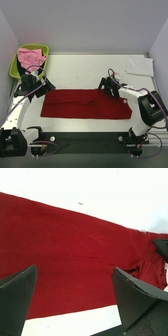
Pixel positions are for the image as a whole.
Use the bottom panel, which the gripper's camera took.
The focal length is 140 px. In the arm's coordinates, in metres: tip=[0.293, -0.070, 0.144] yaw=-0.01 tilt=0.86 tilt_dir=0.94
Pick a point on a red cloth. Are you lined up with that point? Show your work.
Red cloth: at (65, 245)
Going straight down, the gripper lands at: (38, 250)
Gap right in the image ≈ 0.057 m
Gap up in the image ≈ 0.005 m
Image right, in the arm's axes = (cos(yaw), sin(yaw)) = (cos(-0.01), sin(-0.01)) = (1.000, -0.010)
Image up, in the arm's axes = (-sin(yaw), cos(yaw)) = (0.010, 1.000)
Move = gap right * image right + gap up * image up = 0.057 * (1.000, -0.010) + 0.005 * (0.010, 1.000) = (0.057, 0.004) m
Target = tip + move = (0.293, -0.070) + (0.057, 0.004) = (0.350, -0.066) m
Distance to move = sqrt(0.057^2 + 0.004^2) = 0.057 m
Lined up (within 0.02 m)? 0.057 >= 0.02, so no
